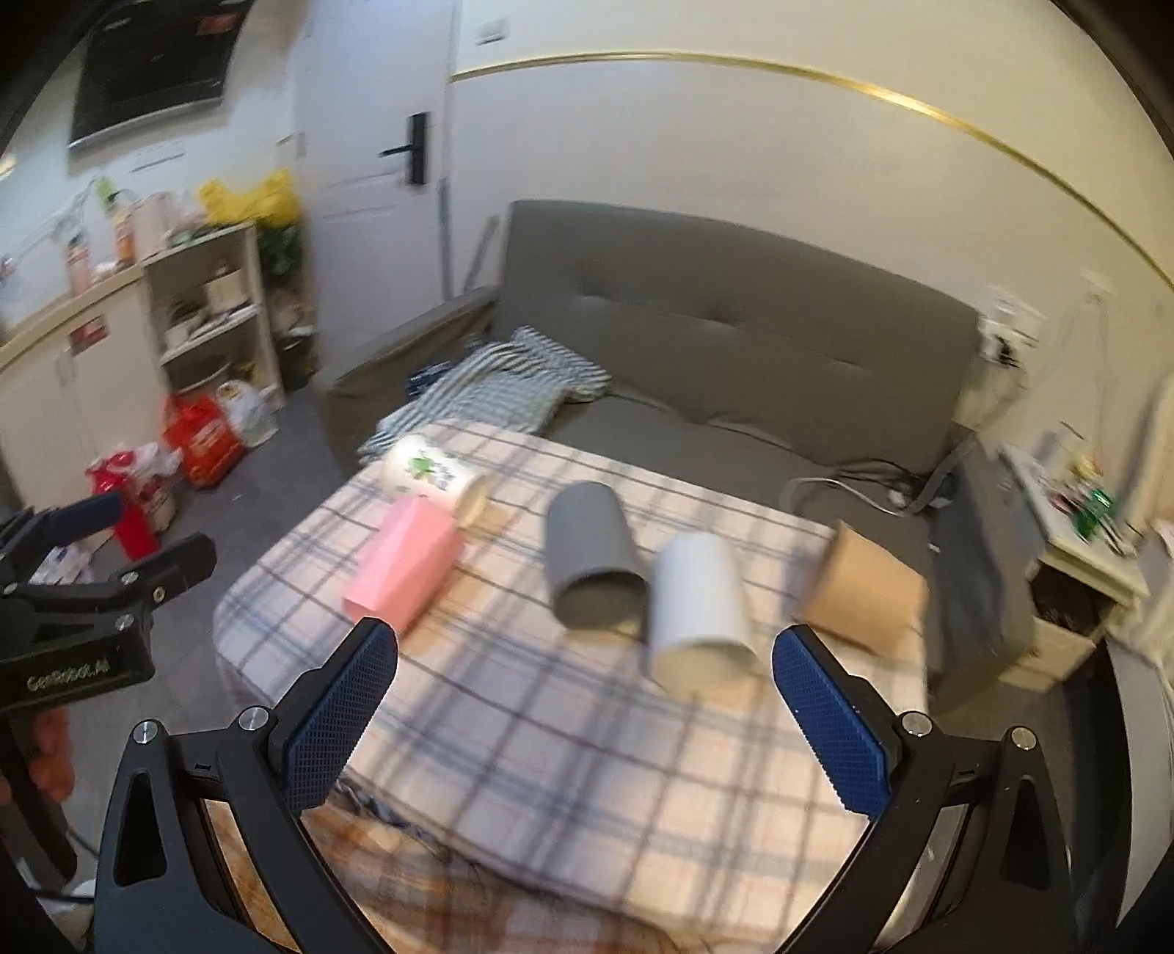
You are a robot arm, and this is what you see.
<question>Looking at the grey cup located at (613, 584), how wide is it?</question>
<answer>About 2.6 inches across.</answer>
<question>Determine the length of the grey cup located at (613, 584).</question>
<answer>Best guess, 4.3 inches.</answer>
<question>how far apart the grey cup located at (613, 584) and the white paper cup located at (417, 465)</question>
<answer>7.5 inches or so.</answer>
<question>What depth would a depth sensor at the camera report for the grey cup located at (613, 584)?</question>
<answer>Around 13.5 inches.</answer>
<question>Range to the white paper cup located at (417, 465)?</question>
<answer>14.4 inches.</answer>
